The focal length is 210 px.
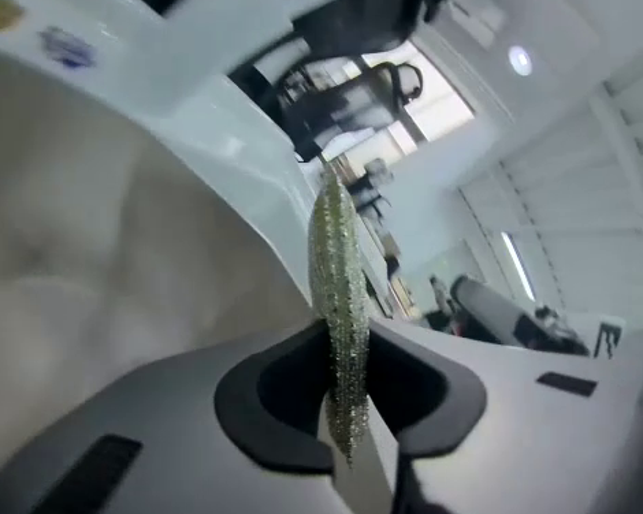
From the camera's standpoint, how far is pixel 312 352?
0.281 ft

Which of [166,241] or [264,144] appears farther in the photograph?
[264,144]

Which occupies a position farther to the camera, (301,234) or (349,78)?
(349,78)

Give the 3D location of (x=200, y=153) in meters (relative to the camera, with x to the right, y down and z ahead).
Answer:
(-0.105, -0.084, 0.151)

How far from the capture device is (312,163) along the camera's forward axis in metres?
1.15

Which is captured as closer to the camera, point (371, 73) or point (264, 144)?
point (264, 144)

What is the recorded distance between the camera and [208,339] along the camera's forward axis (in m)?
0.16

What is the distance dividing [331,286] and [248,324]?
0.11 m

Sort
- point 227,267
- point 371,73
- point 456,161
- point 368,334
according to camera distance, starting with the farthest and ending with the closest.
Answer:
point 456,161
point 371,73
point 227,267
point 368,334

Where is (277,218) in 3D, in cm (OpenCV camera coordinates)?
(-6.3, -5.3, 28.3)

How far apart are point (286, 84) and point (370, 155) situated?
4288 millimetres

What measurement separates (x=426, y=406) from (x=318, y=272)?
69 millimetres

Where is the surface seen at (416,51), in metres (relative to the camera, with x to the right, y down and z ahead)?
(2.427, -5.409, 3.458)

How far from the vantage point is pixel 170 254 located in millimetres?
138

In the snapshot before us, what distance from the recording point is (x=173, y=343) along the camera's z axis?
0.448 ft

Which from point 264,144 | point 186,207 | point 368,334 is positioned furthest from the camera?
point 264,144

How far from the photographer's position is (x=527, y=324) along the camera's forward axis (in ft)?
0.37

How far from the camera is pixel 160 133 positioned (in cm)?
11.0

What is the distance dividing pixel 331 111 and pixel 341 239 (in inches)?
41.44

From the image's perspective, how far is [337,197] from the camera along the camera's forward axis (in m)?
0.09

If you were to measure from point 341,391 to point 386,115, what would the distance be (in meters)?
1.26

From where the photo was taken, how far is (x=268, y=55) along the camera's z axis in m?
0.37

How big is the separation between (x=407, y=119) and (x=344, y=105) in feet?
14.54
